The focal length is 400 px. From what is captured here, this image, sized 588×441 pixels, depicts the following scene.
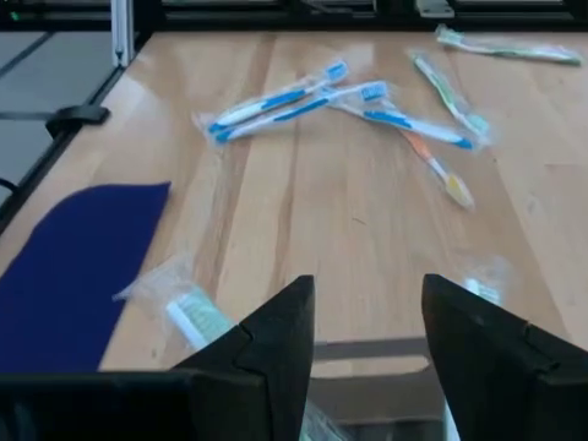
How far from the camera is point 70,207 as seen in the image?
1.137ft

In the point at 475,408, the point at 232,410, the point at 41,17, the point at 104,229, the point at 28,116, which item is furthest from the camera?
the point at 28,116

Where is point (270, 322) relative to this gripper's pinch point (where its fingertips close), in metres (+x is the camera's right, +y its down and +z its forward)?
(-0.025, 0.000, -0.033)

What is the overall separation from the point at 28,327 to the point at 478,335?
0.962ft

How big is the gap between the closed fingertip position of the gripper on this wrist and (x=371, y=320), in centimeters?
16.0

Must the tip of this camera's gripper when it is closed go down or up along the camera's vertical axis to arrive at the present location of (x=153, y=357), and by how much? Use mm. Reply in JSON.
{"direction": "down", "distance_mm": 66}

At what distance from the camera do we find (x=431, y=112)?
0.418m

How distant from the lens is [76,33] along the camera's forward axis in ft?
2.099

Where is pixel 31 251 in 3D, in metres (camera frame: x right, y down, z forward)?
(-0.198, 0.024, 0.317)

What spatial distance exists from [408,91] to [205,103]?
0.762 feet

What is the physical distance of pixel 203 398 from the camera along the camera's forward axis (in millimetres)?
37

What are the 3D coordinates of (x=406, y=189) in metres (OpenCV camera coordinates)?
(0.099, -0.027, 0.339)

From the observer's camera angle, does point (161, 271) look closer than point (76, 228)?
Yes

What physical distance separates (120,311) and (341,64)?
1.158 ft

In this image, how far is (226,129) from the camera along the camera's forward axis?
407 millimetres

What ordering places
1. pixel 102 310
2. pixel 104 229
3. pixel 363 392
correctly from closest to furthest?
pixel 363 392, pixel 102 310, pixel 104 229

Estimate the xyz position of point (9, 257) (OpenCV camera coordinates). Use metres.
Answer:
(-0.213, 0.028, 0.314)

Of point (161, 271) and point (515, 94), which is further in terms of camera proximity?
point (515, 94)

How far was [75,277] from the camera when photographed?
297mm

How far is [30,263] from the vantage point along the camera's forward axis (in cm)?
30.8

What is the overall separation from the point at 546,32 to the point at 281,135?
1.454 ft

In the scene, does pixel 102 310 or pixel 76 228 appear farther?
pixel 76 228

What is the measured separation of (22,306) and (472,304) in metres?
0.303

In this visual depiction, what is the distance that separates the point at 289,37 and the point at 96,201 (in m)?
0.361

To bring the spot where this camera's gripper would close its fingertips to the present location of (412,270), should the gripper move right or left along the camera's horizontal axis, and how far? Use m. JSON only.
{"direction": "right", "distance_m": 0.066}

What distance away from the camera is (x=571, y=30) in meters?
0.537

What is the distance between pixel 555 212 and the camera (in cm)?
30.9
